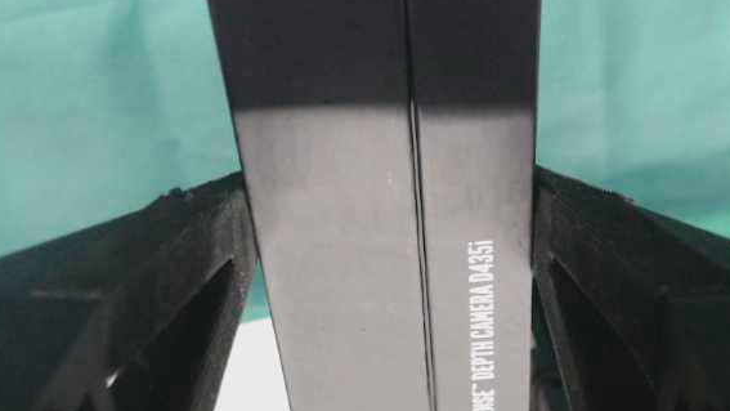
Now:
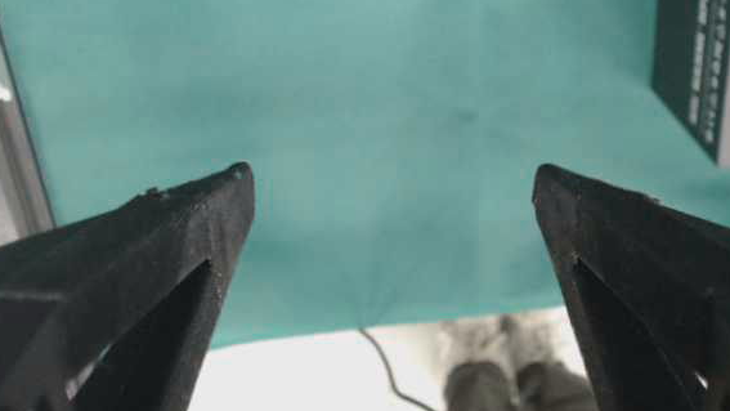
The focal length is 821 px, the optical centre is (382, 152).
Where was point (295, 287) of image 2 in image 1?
hidden
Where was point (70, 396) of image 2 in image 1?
on the gripper
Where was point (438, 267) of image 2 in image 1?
hidden
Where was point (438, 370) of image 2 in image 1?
hidden
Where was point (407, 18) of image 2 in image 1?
[86, 67]
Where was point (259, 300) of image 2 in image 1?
hidden
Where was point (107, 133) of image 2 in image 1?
out of view
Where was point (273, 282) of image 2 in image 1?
hidden
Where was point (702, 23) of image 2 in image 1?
hidden
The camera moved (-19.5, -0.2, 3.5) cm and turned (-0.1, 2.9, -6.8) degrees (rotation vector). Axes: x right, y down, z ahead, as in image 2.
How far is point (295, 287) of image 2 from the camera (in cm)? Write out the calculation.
Same point in image 1: hidden, so can't triangulate
Depth by eye ≈ 48.5 cm
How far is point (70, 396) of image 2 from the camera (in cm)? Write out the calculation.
Same point in image 1: it moves with the camera, so can't triangulate
Depth by eye ≈ 9.6 cm
